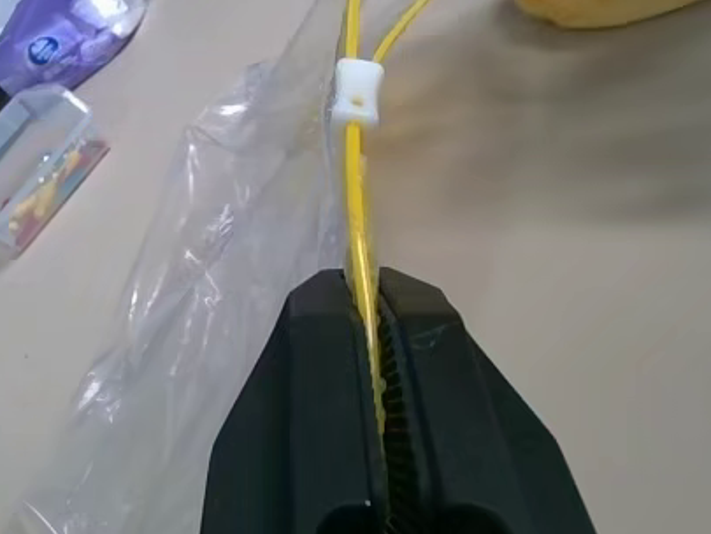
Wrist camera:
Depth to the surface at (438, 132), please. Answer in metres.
The depth is 0.214 metres.
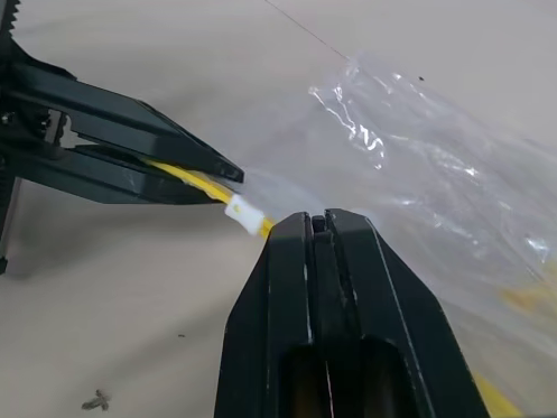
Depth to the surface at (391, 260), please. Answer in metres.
The depth is 0.073 metres.
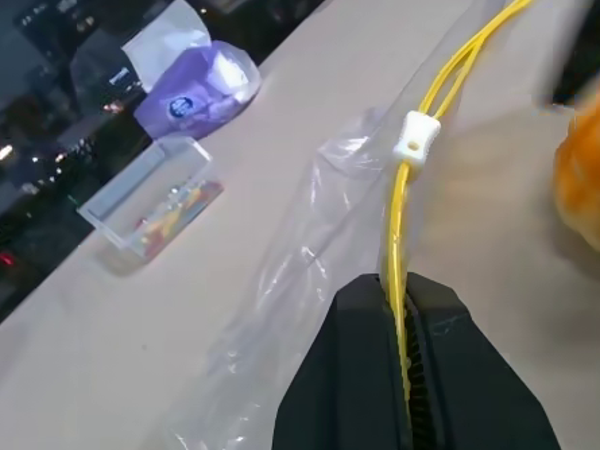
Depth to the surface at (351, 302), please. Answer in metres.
The depth is 0.081 metres.
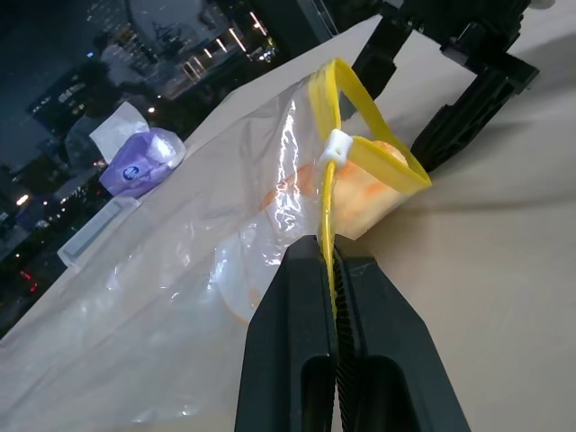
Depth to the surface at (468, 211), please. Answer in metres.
The depth is 0.164 metres.
